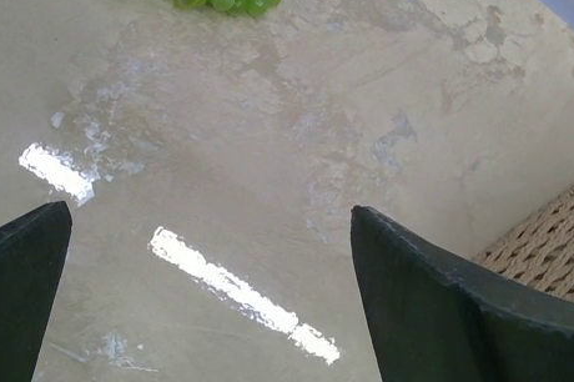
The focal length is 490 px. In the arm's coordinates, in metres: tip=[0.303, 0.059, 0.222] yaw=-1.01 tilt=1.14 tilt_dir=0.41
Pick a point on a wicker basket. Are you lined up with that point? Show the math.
Wicker basket: at (567, 251)
Spot straight below the gripper: (129, 250)
Offset right in the picture ≈ 0.313 m
Offset up in the picture ≈ -0.002 m
Picture right, in the arm's axes = (cos(yaw), sin(yaw)) = (cos(-1.01), sin(-1.01)) = (0.532, -0.847)
Picture up, in the arm's axes = (-sin(yaw), cos(yaw)) = (0.847, 0.532)
Move = offset right × picture right + offset up × picture up = 0.313 × (0.532, -0.847) + (-0.002) × (0.847, 0.532) = (0.165, -0.266) m
New position = tip + move = (0.303, 0.059) + (0.165, -0.266) = (0.468, -0.207) m
Distance to move = √(0.165² + (-0.266)²) = 0.313 m
Lined up (within 0.02 m)? 0.313 ≥ 0.02, so no
